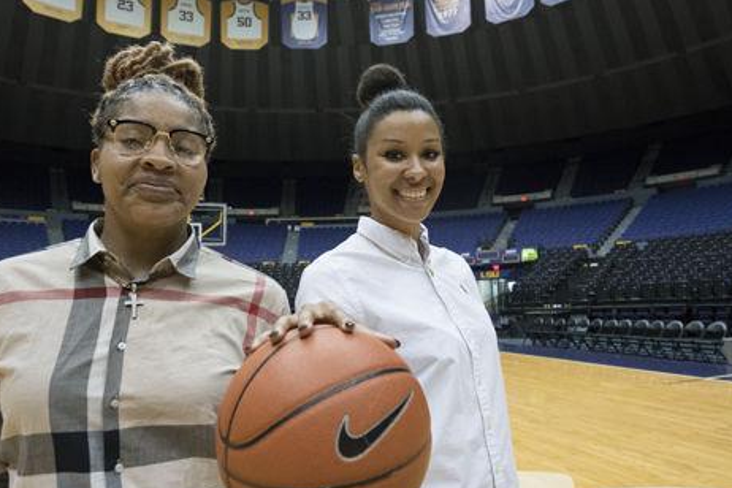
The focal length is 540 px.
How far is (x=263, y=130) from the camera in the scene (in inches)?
830

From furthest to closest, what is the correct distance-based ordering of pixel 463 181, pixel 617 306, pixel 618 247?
pixel 463 181 > pixel 618 247 > pixel 617 306

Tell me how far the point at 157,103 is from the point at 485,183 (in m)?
23.1

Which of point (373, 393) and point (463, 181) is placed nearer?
point (373, 393)

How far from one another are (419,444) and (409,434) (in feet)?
0.10

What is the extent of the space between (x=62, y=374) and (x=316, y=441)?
465mm

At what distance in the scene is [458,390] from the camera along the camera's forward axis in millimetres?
1167

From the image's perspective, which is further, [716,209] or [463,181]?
[463,181]

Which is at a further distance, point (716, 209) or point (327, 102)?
point (327, 102)

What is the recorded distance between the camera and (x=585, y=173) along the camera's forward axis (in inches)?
848

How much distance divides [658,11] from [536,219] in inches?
311

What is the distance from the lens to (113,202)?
112 cm

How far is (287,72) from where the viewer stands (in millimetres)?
19578

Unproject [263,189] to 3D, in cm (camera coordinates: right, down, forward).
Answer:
(-461, -246, 2452)

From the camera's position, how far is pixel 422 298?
4.09 feet

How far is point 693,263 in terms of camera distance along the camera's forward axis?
1225cm

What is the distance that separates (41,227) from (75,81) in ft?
18.4

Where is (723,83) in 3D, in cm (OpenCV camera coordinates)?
(1081, -486, 1643)

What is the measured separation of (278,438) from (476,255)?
18677 millimetres

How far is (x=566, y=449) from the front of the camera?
4.44m

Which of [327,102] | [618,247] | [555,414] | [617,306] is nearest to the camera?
[555,414]

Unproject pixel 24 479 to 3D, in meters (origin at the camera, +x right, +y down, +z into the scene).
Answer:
(-0.59, 0.41, 0.93)

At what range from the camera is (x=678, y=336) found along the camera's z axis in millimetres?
9571
